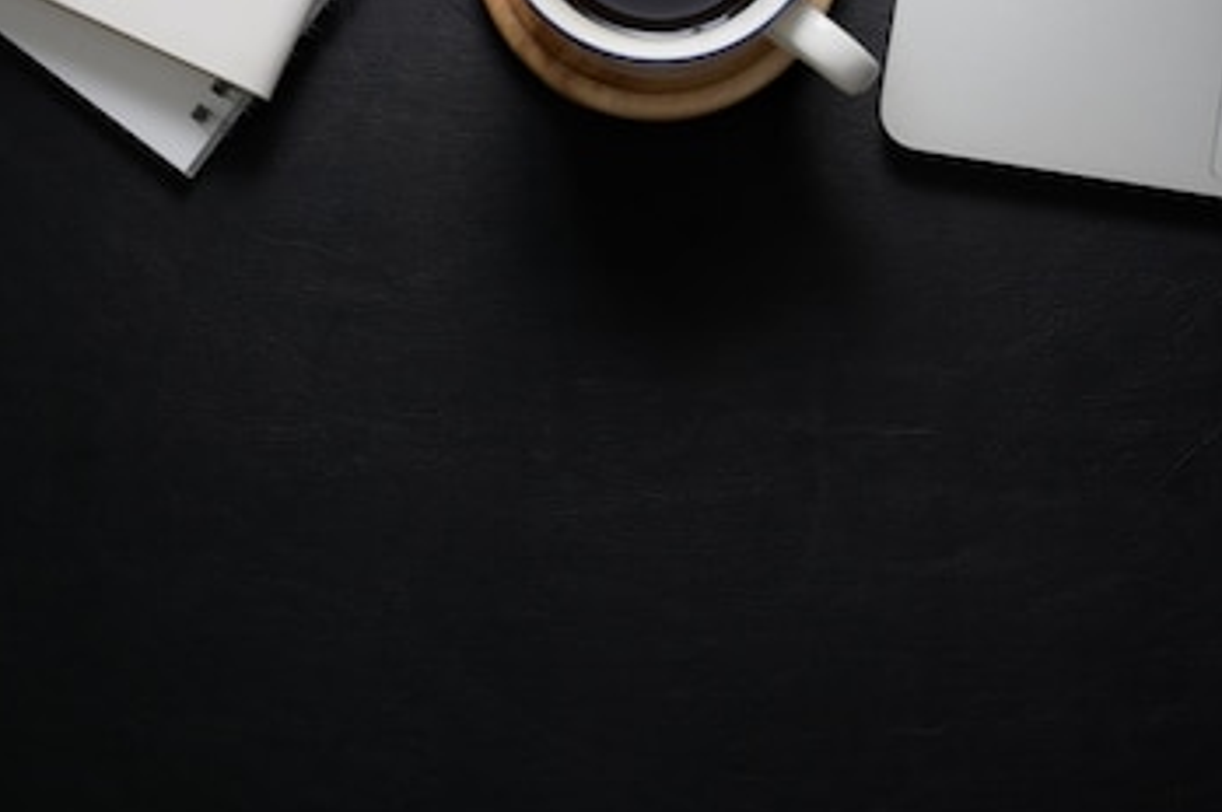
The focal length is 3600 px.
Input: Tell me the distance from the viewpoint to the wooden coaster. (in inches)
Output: 39.5 inches
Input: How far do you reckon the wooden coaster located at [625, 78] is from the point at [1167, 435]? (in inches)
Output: 7.4 inches
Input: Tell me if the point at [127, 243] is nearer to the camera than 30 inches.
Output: no
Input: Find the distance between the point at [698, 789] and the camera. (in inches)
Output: 40.8 inches
